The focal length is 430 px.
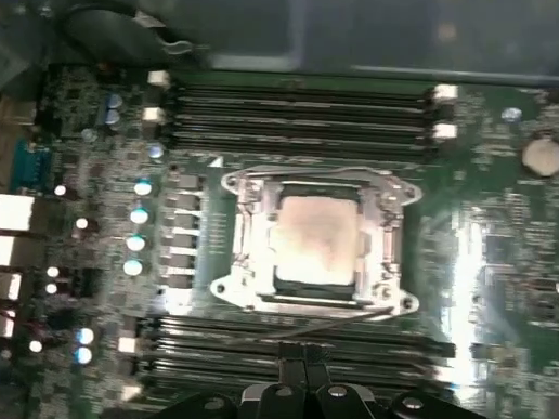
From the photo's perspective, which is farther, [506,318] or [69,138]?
[69,138]

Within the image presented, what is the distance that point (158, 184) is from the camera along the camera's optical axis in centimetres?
23.3

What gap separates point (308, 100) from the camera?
235 millimetres

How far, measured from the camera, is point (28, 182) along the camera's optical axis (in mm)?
230

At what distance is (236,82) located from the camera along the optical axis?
239 millimetres

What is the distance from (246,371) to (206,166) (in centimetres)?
10.9

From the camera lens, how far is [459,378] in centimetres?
21.3

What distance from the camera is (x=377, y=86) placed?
234mm

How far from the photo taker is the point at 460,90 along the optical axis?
0.765 feet

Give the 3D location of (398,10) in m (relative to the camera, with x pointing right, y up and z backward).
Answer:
(0.050, 0.085, -0.179)

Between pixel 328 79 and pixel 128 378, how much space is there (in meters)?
0.18

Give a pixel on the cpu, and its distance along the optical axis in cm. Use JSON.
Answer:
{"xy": [313, 239], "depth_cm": 21.8}

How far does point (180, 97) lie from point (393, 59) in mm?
116

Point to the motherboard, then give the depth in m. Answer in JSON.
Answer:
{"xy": [506, 248], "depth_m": 0.221}

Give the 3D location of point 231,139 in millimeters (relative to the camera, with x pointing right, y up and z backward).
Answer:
(-26, 39, -234)

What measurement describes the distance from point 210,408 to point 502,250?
0.586 feet

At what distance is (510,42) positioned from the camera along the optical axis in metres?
0.20

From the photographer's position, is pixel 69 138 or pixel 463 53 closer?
pixel 463 53
